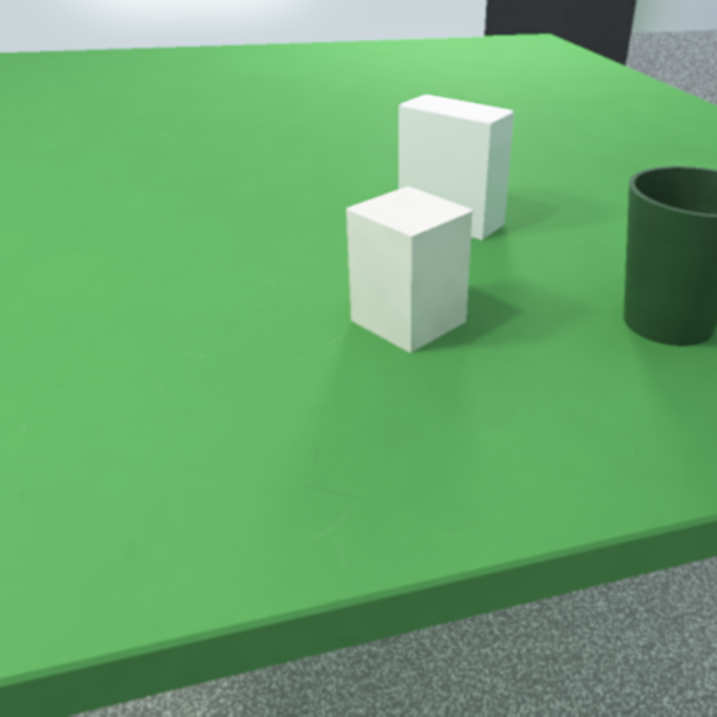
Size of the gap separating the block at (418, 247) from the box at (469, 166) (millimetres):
103
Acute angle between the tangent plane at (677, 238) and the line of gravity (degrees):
8
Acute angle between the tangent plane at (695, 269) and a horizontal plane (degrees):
82
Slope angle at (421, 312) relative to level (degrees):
90
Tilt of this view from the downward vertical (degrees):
56
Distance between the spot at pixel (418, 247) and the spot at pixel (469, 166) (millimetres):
167
